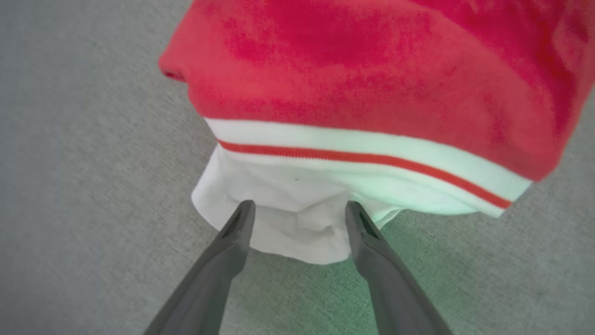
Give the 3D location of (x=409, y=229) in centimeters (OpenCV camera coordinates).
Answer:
(6.0, 3.3, 11.8)

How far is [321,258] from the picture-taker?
0.111m

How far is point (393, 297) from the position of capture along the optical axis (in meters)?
0.064

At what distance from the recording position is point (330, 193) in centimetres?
9.7

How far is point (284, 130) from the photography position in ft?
0.264

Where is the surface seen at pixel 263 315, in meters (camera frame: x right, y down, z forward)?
(-0.016, 0.075, 0.113)

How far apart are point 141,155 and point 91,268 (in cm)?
6.7

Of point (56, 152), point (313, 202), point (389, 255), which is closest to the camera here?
point (389, 255)

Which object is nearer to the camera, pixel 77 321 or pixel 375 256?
pixel 375 256

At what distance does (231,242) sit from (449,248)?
110 millimetres

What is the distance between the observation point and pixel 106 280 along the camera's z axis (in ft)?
0.393

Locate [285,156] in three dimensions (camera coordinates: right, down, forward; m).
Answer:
(-0.003, -0.004, 0.082)

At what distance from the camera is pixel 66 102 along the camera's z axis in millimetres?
134

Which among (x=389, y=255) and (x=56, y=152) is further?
(x=56, y=152)

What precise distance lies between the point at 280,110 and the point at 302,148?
0.016 metres

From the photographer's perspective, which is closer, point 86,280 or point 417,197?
point 417,197

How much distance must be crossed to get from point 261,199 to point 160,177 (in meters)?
0.063

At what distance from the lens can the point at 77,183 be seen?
127 millimetres

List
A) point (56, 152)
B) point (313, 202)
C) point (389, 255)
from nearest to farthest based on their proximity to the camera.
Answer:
1. point (389, 255)
2. point (313, 202)
3. point (56, 152)

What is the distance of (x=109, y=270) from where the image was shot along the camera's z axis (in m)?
0.120

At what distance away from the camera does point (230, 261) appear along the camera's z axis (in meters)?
0.077

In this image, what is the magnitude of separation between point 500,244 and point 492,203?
0.062 metres

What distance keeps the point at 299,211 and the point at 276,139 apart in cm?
3.9
